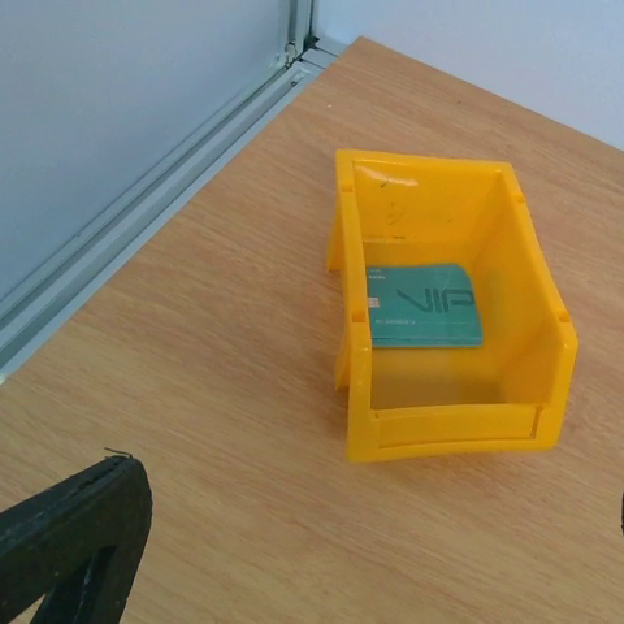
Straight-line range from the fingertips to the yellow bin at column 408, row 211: 28 cm.
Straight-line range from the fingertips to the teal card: 26 cm.
